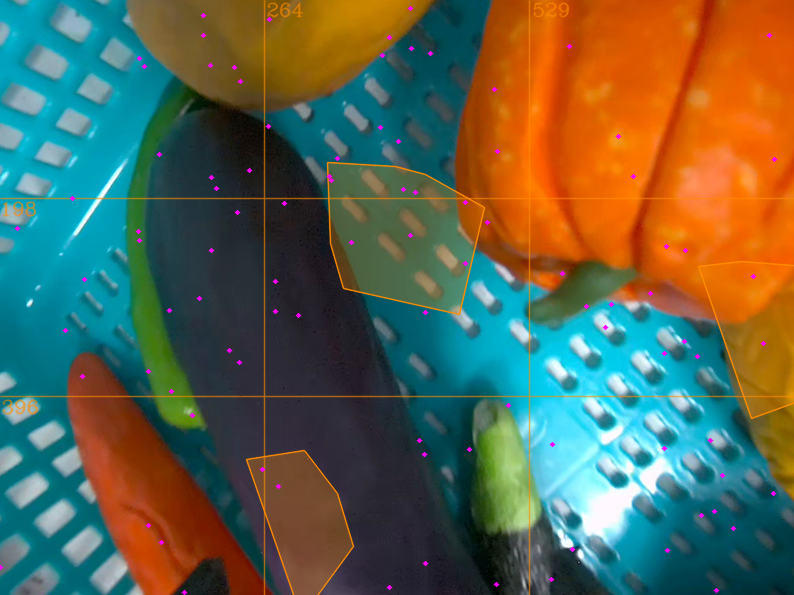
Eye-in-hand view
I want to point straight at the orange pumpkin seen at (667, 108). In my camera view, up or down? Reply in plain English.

Up in the wrist-cam view.

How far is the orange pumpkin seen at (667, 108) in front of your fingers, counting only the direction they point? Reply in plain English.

0.7 cm from the fingertips.

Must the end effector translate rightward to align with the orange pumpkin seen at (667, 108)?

yes

